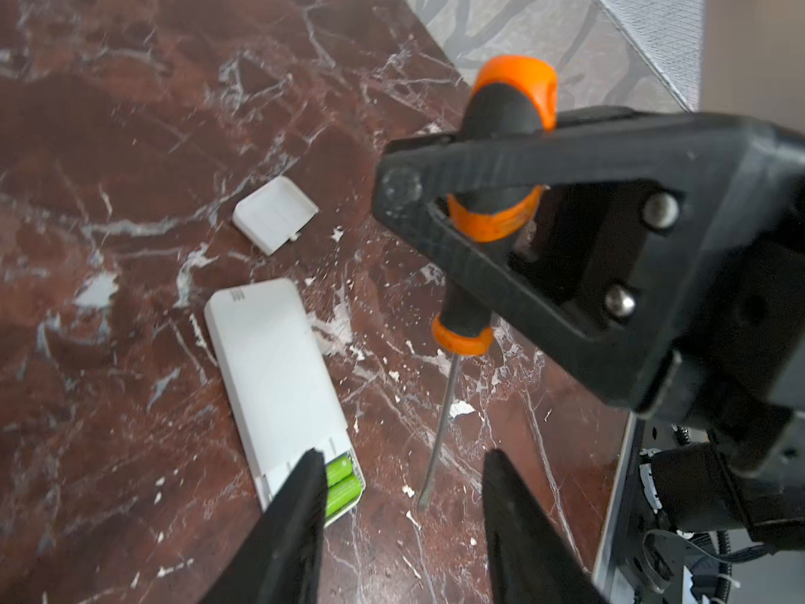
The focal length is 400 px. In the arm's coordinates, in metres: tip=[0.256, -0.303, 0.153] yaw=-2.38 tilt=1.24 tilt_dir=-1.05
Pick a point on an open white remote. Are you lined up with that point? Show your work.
Open white remote: at (277, 377)
Going straight down, the gripper lands at: (221, 542)
Error right in the image ≈ 0.008 m
Error up in the image ≈ 0.070 m
Image right, in the arm's axes = (cos(yaw), sin(yaw)) = (cos(-2.38), sin(-2.38)) = (-0.724, -0.690)
Image up, in the arm's axes = (-sin(yaw), cos(yaw)) = (0.690, -0.724)
Move = error right × image right + error up × image up = 0.008 × (-0.724, -0.690) + 0.070 × (0.690, -0.724) = (0.043, -0.056) m
Target = tip + move = (0.256, -0.303) + (0.043, -0.056) = (0.299, -0.359) m
Length of the move = √(0.043² + (-0.056)²) = 0.071 m
Lined up (within 0.02 m)? 0.071 ≥ 0.02, so no
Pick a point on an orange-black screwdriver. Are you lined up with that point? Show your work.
Orange-black screwdriver: at (511, 97)
Going straight down, the gripper lands at: (221, 542)
Error right in the image ≈ -0.008 m (as if seen from straight overhead; perspective puts the point's pixel right of the landing spot)
Error up in the image ≈ 0.064 m
Image right, in the arm's axes = (cos(yaw), sin(yaw)) = (cos(-2.38), sin(-2.38)) = (-0.724, -0.690)
Image up, in the arm's axes = (-sin(yaw), cos(yaw)) = (0.690, -0.724)
Move = error right × image right + error up × image up = -0.008 × (-0.724, -0.690) + 0.064 × (0.690, -0.724) = (0.050, -0.041) m
Target = tip + move = (0.256, -0.303) + (0.050, -0.041) = (0.306, -0.344) m
Length of the move = √(0.050² + (-0.041)²) = 0.065 m
Lined up (within 0.02 m)? 0.065 ≥ 0.02, so no
